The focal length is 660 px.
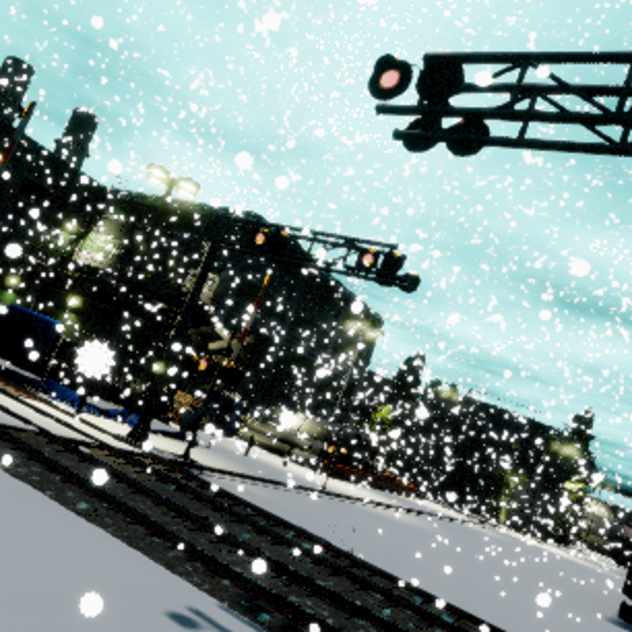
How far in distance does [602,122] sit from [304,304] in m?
45.1

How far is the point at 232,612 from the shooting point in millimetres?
9967

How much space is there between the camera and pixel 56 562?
29.4 feet

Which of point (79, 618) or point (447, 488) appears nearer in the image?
point (79, 618)

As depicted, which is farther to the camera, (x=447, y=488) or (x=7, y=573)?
(x=447, y=488)

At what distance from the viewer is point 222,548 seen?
13348 millimetres

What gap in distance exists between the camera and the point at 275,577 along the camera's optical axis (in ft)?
41.9

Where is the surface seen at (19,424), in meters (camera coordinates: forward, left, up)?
(16.89, 7.96, -2.89)

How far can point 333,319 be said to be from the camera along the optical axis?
5839 cm

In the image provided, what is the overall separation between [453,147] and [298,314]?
42.2 meters

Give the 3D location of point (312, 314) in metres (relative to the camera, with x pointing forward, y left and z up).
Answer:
(55.25, 0.58, 0.09)

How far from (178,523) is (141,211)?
4027 cm

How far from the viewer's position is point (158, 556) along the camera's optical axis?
11.1 metres

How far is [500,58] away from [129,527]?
1002cm

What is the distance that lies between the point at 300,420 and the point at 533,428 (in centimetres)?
3443

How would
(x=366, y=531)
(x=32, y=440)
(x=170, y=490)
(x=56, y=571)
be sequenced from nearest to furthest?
1. (x=56, y=571)
2. (x=32, y=440)
3. (x=170, y=490)
4. (x=366, y=531)

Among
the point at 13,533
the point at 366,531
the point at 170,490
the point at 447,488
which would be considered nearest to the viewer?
the point at 13,533

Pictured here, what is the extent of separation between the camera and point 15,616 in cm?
686

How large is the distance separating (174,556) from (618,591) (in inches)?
1741

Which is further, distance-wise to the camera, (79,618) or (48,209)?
(48,209)

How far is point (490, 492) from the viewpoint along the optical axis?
75.4 metres

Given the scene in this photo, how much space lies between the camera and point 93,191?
52.5 meters

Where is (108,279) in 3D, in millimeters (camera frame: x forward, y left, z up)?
(49513, 16214, 2787)
